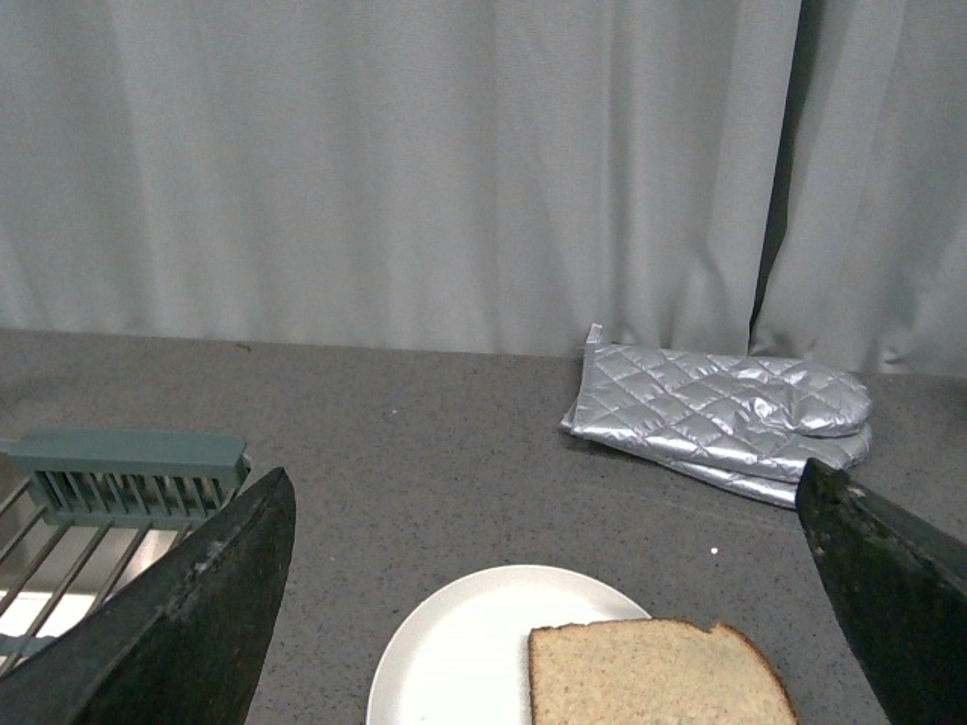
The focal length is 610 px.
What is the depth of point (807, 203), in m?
0.536
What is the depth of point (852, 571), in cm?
8.5
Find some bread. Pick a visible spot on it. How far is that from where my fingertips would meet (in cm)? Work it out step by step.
Where the fingertips would meet: at (544, 480), depth: about 10.2 cm
Bread: at (632, 671), depth: about 33.9 cm
Ahead = object depth - fingertip depth = 33.9 - 10.2 = 23.7 cm
Right of the fingertips: about 7.4 cm
Down from the fingertips: about 15.1 cm
Distance = sqrt(ahead^2 + right^2 + down^2) = sqrt(23.7^2 + 7.4^2 + 15.1^2) = 29.1 cm
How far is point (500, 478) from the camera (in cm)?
49.8
